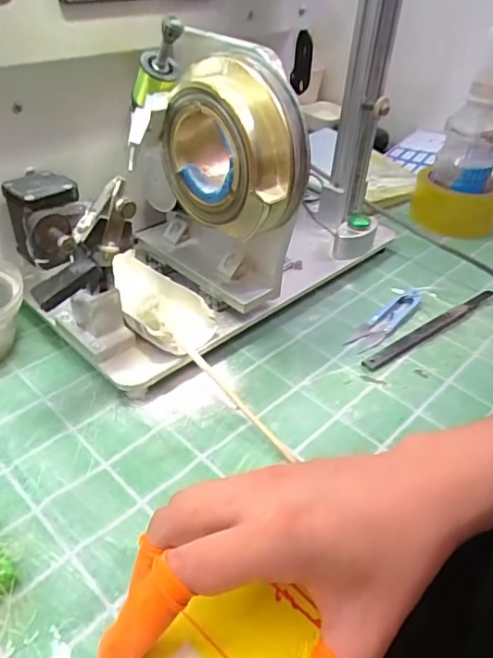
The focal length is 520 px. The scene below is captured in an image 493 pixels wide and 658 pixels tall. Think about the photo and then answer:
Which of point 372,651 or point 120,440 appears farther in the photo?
point 120,440

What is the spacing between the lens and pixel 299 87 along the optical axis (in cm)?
74.4

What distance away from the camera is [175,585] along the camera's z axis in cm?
20.9

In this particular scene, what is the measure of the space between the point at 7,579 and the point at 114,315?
0.182m

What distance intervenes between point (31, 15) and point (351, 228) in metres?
0.306

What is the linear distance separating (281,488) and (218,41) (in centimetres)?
29.4

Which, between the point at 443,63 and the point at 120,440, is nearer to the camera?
the point at 120,440

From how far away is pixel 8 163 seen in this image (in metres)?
0.399

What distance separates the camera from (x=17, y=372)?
1.279 feet

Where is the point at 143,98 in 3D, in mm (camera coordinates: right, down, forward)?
(-71, -158, 357)

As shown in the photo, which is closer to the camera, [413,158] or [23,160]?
[23,160]

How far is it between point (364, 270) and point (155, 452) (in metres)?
0.296

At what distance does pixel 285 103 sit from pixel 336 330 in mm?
202

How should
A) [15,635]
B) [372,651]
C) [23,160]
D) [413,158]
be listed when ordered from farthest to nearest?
1. [413,158]
2. [23,160]
3. [15,635]
4. [372,651]

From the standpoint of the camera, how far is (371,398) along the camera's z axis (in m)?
0.390

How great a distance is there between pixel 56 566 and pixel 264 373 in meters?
0.195

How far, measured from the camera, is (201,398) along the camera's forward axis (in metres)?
0.379

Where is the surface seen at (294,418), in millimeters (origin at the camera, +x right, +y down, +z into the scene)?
(34, 64, 370)

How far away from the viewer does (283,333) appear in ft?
1.462

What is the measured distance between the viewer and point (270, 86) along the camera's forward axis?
0.319 m

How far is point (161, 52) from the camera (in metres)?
0.343

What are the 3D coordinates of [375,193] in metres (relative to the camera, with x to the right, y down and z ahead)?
(0.159, -0.167, 0.639)

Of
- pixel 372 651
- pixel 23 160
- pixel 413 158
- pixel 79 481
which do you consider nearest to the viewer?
pixel 372 651
